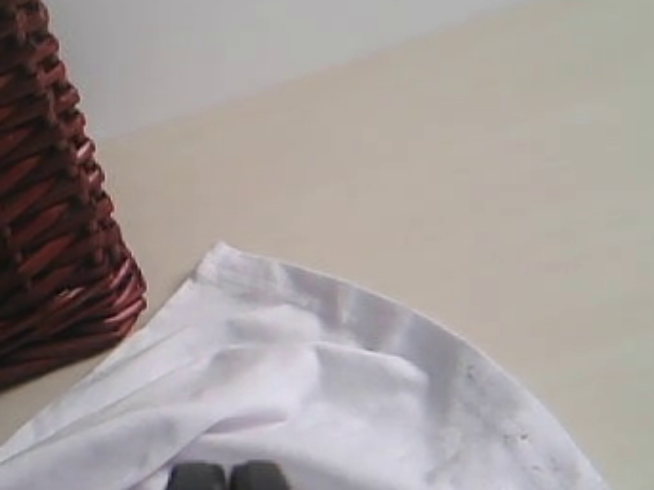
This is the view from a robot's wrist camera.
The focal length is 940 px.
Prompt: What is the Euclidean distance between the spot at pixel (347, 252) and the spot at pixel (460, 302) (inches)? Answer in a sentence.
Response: The 3D distance between the spot at pixel (347, 252) and the spot at pixel (460, 302) comes to 2.9 inches.

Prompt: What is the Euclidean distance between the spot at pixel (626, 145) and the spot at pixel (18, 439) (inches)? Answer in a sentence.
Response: The 3D distance between the spot at pixel (626, 145) and the spot at pixel (18, 439) comes to 12.8 inches.

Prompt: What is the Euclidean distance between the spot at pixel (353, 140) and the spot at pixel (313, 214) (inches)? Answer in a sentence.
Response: The 3D distance between the spot at pixel (353, 140) and the spot at pixel (313, 214) comes to 3.0 inches.

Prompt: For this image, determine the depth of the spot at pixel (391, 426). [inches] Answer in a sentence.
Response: The camera is separated from the spot at pixel (391, 426) by 14.0 inches.

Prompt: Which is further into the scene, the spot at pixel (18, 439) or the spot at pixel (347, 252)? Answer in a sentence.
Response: For the spot at pixel (18, 439) versus the spot at pixel (347, 252), the deeper object is the spot at pixel (347, 252).

